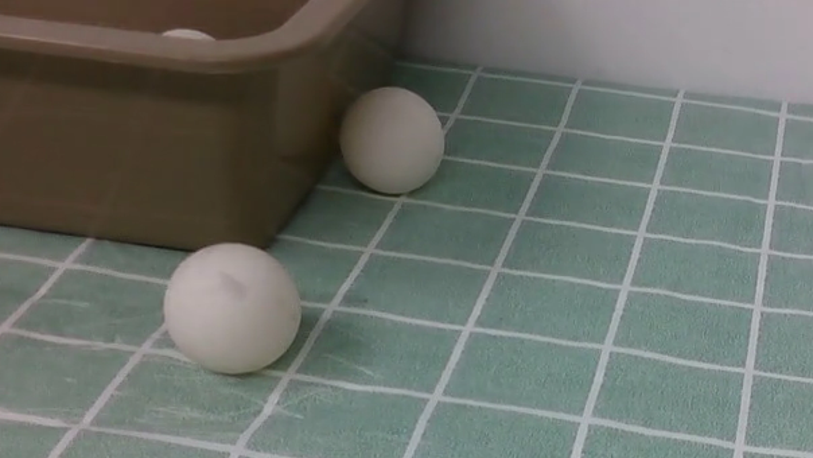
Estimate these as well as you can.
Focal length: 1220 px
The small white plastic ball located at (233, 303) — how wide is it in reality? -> 0.039m
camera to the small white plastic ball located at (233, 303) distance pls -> 0.356m
